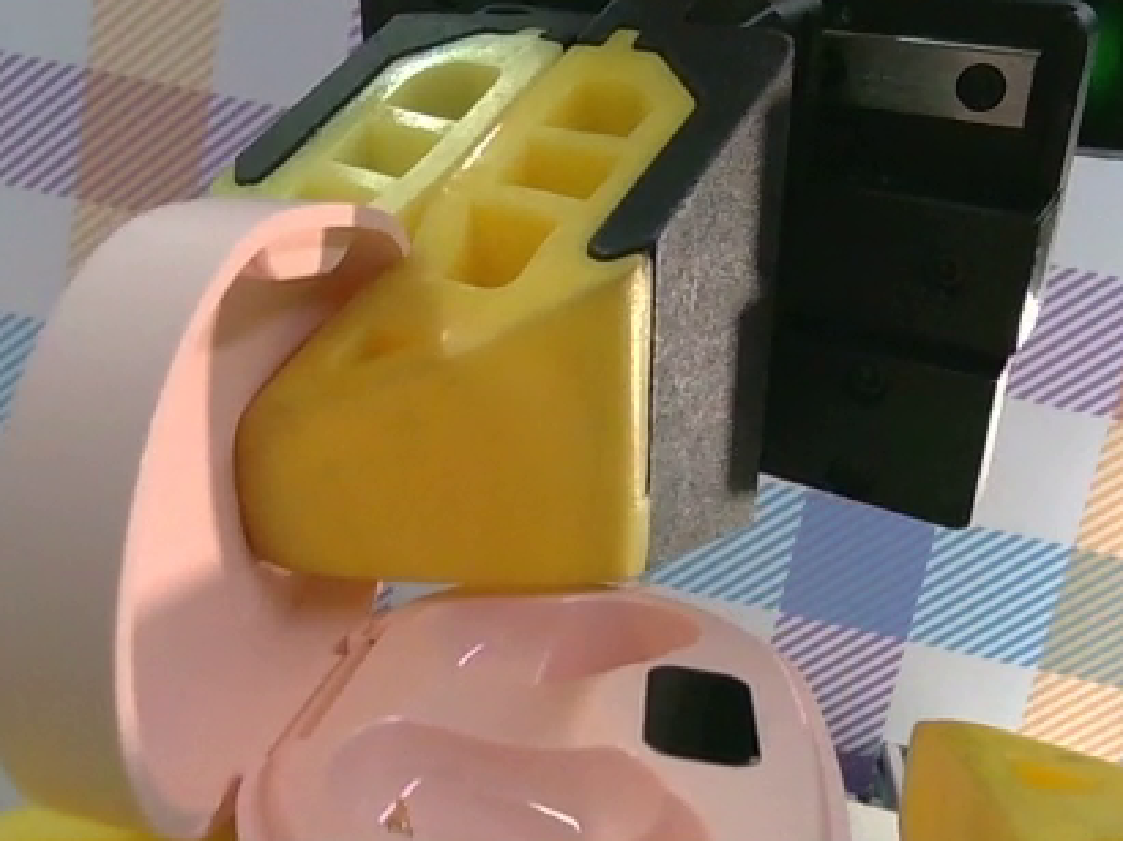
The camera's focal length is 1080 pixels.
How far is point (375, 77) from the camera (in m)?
0.12
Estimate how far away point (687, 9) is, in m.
0.12
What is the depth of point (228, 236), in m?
0.07
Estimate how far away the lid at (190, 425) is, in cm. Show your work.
Physical span: about 4.0 cm
Endpoints: (154, 832), (210, 201)
Span in pixels = sqrt((210 - 154)^2 + (832 - 201)^2) = 633 px
Distance from the camera = focal length * physical span / span in pixels = 1080 * 4.0 / 633 = 6.8 cm
